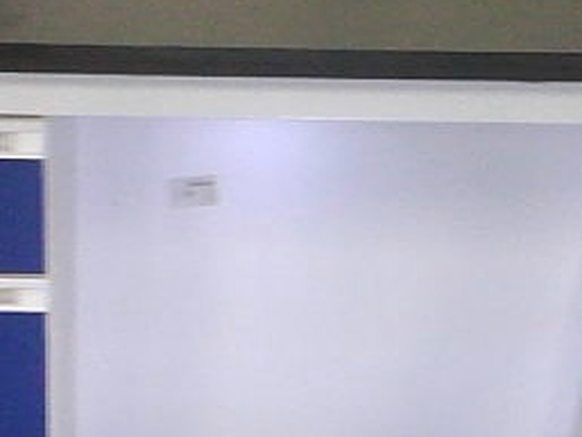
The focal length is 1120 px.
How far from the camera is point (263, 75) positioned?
2.871 ft

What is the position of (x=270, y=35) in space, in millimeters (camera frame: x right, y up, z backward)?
(-17, 145, -899)

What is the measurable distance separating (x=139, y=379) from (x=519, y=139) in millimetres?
551

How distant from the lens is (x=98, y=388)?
4.658ft

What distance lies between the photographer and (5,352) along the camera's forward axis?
0.979 metres

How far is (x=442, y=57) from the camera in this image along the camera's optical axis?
88.6 cm

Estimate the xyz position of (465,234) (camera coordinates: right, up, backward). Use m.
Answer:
(0.209, -0.021, -1.385)

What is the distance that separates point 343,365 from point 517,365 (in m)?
0.224

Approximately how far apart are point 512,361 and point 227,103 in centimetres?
72.7

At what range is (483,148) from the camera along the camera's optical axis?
1.340 meters

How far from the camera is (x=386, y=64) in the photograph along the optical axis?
88.2 centimetres

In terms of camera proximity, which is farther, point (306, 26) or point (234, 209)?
point (234, 209)

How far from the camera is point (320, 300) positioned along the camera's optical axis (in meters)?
1.402

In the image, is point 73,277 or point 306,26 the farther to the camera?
point 73,277

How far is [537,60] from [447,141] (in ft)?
1.418

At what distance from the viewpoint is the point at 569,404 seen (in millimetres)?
1510

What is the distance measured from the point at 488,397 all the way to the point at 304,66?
2.469 feet

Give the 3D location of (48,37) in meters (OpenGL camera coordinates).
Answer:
(-0.187, 0.140, -0.860)

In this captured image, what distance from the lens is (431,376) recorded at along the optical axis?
4.829 feet

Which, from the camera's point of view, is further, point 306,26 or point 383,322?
point 383,322

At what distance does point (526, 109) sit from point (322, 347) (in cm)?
59.2

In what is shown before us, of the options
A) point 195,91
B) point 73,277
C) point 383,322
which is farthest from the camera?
point 383,322

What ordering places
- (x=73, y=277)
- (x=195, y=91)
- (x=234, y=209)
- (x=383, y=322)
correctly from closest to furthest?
(x=195, y=91), (x=73, y=277), (x=234, y=209), (x=383, y=322)
